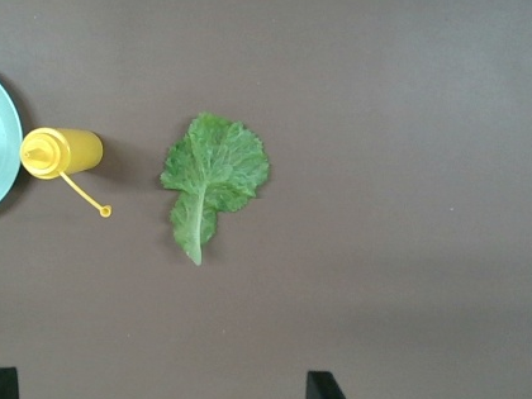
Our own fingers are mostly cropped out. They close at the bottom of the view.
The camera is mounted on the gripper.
EE vertical move in image to aim at the leaf near x=217, y=166: up
the leaf near x=217, y=166 forward distance from tips along the gripper's pointing direction (mm): 419
the leaf near x=217, y=166 side-to-side offset from the jaws (mm): 36 right
